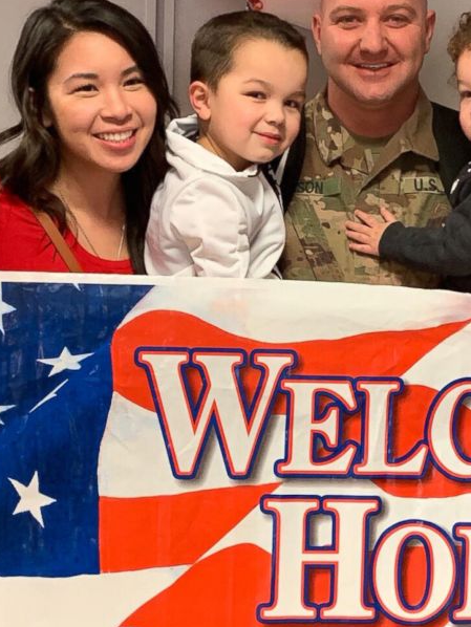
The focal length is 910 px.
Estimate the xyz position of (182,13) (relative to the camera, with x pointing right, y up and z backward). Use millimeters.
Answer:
(-107, 605, -1842)

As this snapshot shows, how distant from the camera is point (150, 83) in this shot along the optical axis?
1.37 metres

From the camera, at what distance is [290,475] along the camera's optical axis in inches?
49.0

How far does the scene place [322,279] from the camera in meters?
1.49

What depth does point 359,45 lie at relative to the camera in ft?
4.84

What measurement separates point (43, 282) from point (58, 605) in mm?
442

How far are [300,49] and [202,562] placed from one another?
2.56 feet

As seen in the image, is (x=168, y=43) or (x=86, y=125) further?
(x=168, y=43)

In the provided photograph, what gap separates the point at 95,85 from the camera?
52.2 inches

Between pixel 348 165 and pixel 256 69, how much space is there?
27cm

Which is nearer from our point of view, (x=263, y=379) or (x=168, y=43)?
(x=263, y=379)

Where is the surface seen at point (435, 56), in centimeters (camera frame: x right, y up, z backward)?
(41, 53, -185)

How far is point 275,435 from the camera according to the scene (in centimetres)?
124

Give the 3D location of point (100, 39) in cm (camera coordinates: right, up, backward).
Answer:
(-19, 40, -132)

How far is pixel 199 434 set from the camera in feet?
4.03

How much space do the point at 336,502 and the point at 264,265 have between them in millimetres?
389

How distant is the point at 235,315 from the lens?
47.9 inches

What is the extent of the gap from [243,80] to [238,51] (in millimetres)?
46

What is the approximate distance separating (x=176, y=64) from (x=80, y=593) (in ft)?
3.55

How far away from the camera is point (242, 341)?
1.22 meters

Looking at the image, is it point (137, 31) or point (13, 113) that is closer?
point (137, 31)
